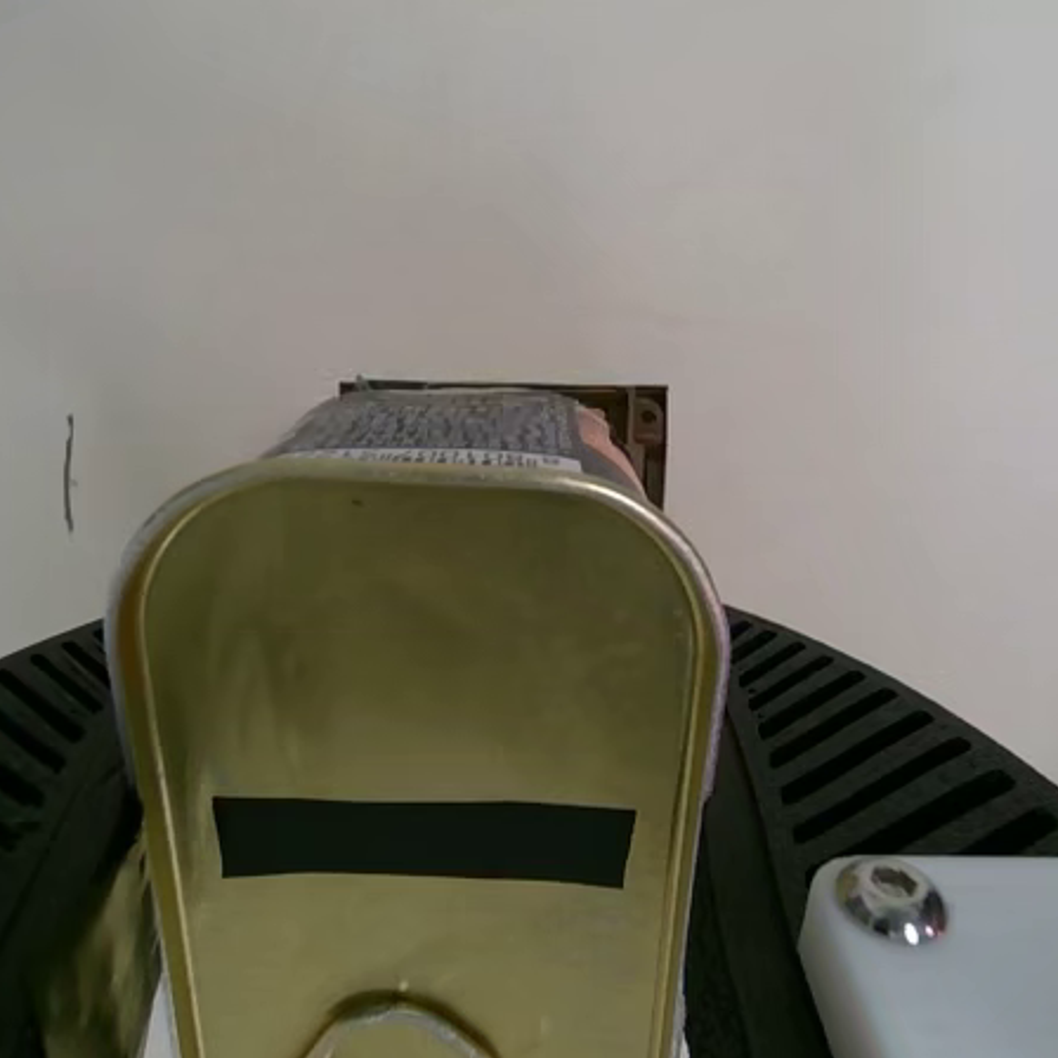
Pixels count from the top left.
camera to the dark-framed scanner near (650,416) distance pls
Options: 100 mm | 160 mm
160 mm
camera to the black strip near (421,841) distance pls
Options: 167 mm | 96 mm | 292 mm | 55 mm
96 mm
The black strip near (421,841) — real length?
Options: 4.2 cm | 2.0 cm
4.2 cm
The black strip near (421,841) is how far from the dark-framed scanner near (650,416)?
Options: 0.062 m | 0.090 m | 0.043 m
0.090 m
